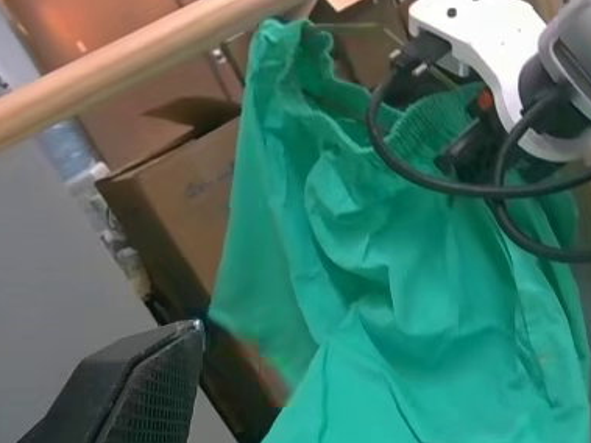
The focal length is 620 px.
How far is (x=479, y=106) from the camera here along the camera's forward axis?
0.320 meters

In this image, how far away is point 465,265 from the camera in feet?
1.212

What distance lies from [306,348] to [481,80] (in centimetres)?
22.5

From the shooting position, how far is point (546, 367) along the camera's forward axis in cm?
32.5

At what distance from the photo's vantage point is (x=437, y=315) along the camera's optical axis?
0.370 m

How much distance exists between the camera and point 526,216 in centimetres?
32.2

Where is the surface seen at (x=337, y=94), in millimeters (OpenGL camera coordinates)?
(27, 77, -385)

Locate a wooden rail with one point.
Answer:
(141, 56)

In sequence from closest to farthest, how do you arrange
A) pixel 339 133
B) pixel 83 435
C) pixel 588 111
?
pixel 83 435
pixel 588 111
pixel 339 133

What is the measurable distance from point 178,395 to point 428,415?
316mm

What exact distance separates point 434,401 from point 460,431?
0.087 feet

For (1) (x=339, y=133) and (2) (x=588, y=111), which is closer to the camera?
(2) (x=588, y=111)

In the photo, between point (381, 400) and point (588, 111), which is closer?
point (588, 111)

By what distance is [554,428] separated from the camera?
32.0 centimetres

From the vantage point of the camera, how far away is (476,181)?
1.058ft

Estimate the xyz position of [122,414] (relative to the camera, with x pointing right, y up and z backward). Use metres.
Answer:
(-0.020, -0.023, -0.072)

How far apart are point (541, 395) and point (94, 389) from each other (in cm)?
31.9

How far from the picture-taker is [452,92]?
1.097ft
